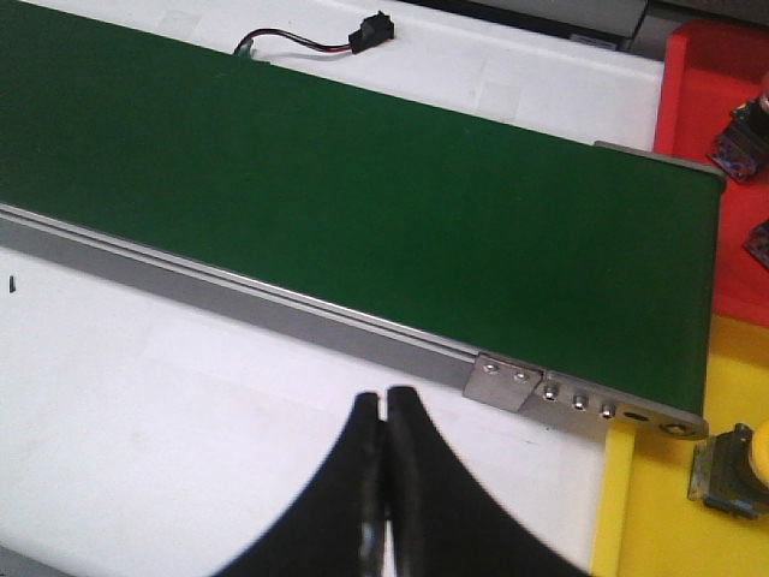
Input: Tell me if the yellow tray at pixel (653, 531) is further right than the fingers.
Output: yes
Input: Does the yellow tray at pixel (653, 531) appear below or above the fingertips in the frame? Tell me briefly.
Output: The yellow tray at pixel (653, 531) appears below the fingertips in the frame.
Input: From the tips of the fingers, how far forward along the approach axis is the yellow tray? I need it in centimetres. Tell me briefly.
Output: Around 15.6cm forward.
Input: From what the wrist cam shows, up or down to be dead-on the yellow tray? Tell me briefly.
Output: Looks like down.
